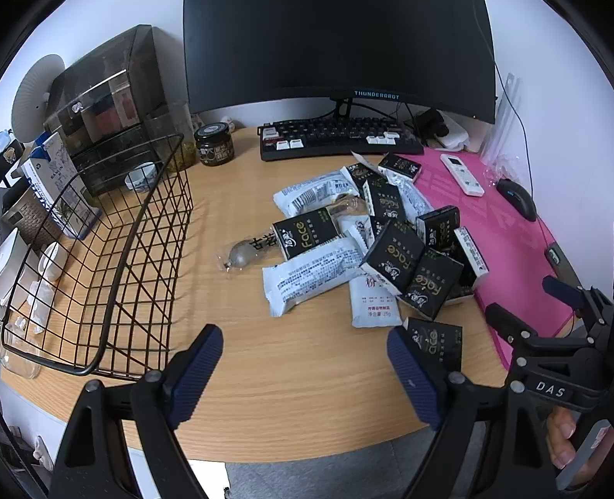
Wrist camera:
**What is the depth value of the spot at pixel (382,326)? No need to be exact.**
About 21 centimetres

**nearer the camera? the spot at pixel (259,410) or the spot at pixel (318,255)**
The spot at pixel (259,410)

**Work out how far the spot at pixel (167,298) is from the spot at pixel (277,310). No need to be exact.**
About 13 centimetres

